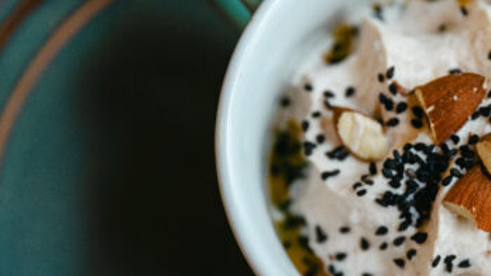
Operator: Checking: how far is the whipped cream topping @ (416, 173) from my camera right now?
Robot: 0.258 m
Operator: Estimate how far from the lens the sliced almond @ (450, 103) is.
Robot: 0.254 m
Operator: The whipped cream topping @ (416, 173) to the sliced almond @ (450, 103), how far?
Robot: 0.015 m
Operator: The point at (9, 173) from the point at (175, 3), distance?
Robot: 0.052 m
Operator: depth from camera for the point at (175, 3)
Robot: 0.295 m
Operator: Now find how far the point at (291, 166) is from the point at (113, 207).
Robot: 0.042 m
